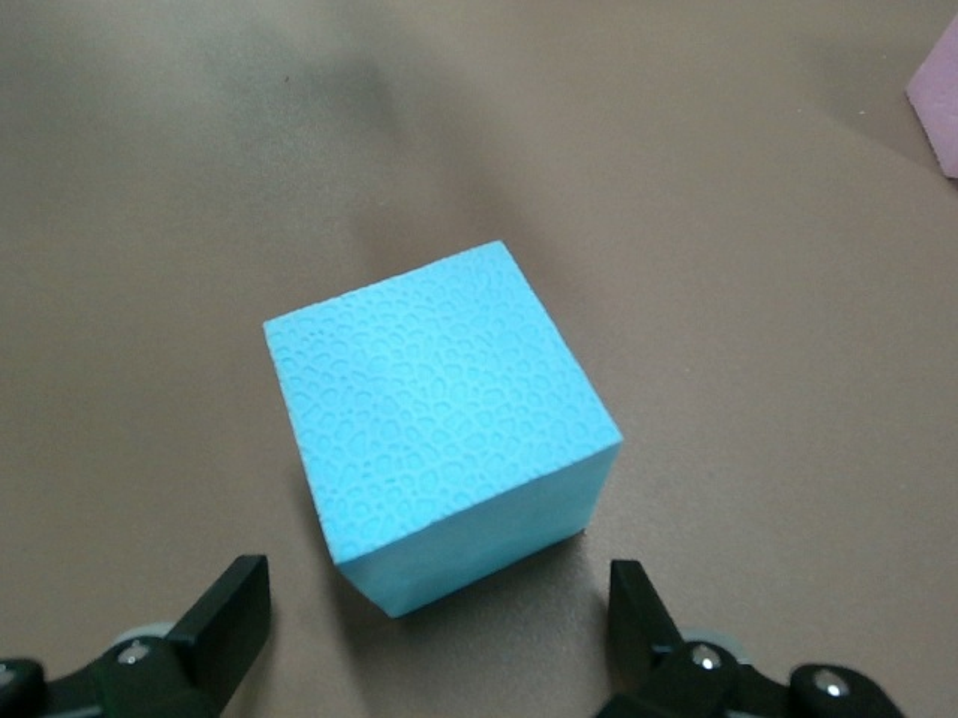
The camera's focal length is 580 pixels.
the block seen at (457, 437) separation from fingertips	0.068 meters.
